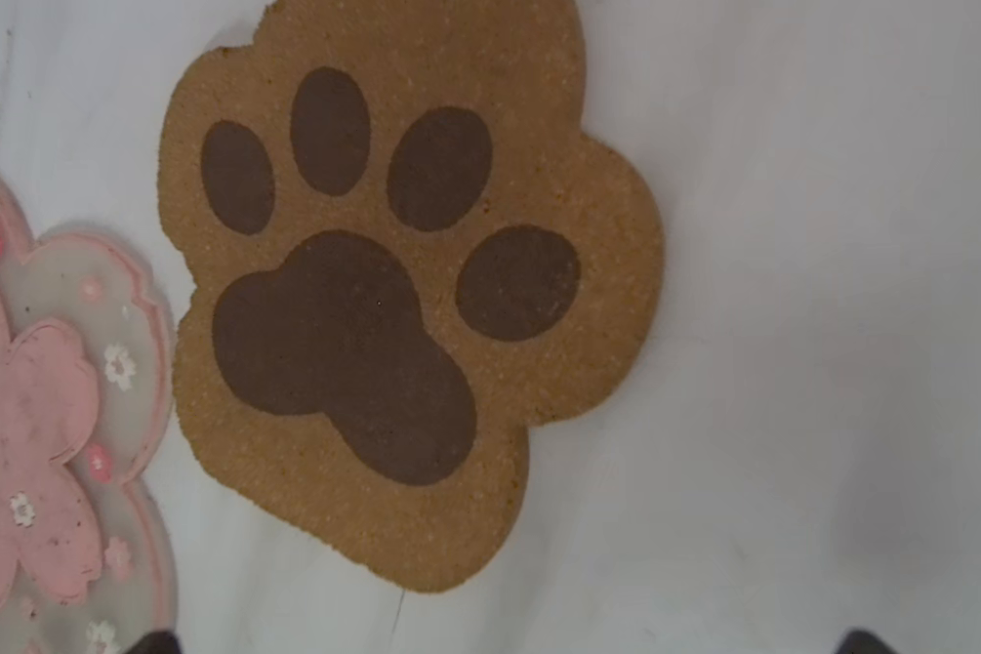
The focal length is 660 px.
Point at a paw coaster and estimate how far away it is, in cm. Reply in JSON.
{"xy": [404, 224], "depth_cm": 13.3}
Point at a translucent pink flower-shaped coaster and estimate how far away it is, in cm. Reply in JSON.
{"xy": [1, 390], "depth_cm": 19.2}
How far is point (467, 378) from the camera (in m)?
0.132
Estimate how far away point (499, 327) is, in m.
0.129
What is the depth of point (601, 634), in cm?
12.7
